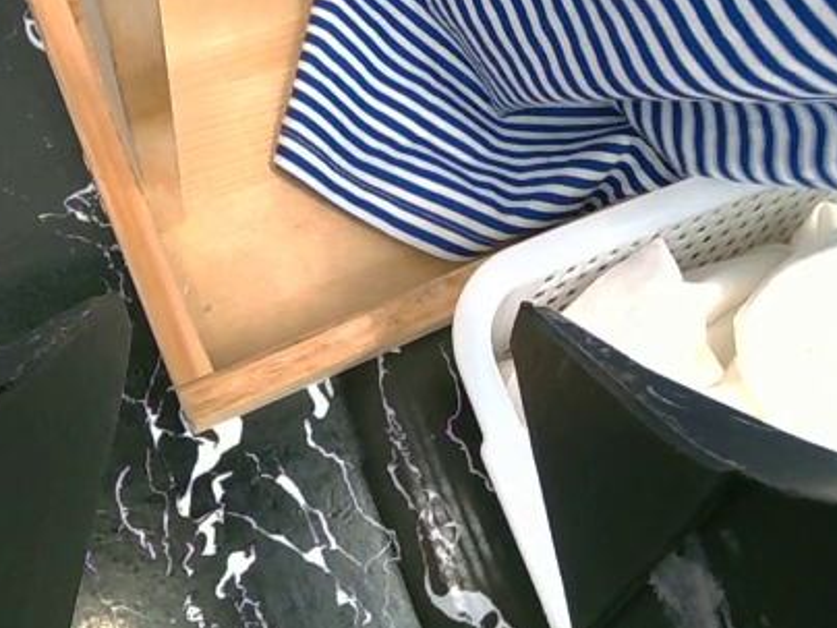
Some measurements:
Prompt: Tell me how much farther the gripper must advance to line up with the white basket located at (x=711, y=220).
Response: 138 mm from the fingertips.

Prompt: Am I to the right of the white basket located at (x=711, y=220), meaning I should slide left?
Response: no

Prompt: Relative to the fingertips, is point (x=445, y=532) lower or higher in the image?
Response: Point (x=445, y=532) is lower in the image.

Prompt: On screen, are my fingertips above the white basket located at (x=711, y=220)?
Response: No.

